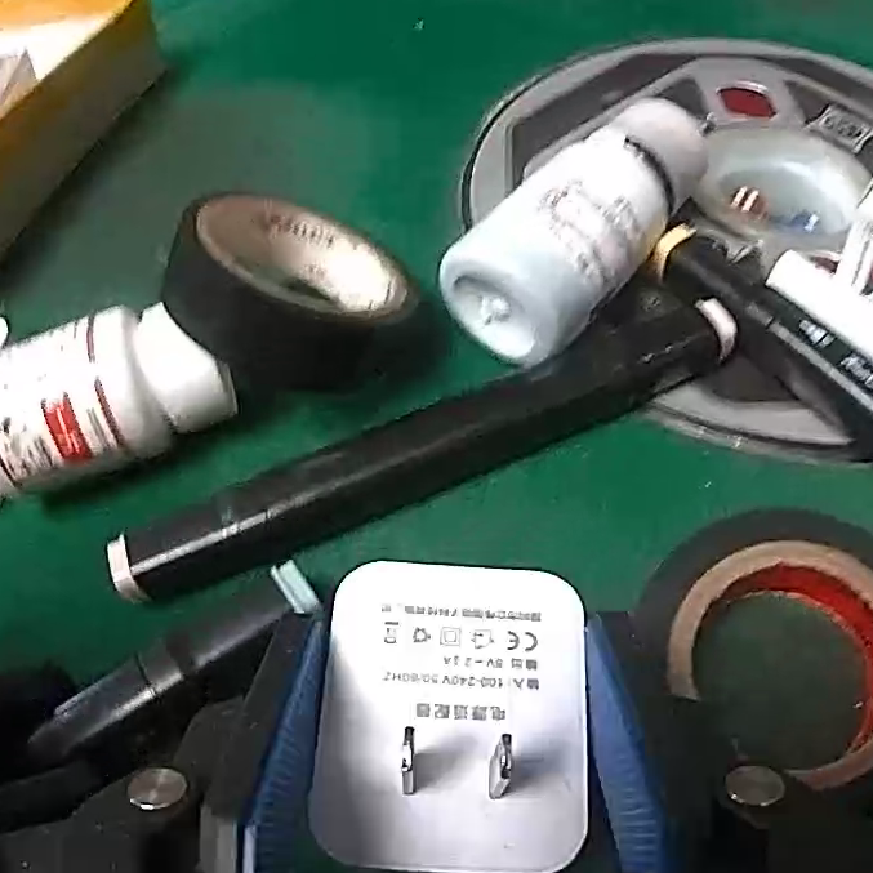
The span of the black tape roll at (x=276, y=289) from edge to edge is 53 millimeters.
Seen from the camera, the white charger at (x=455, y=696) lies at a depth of 113 millimeters.
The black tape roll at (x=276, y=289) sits 155 millimeters from the camera.
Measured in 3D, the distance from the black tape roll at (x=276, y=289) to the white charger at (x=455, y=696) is 87 millimeters.
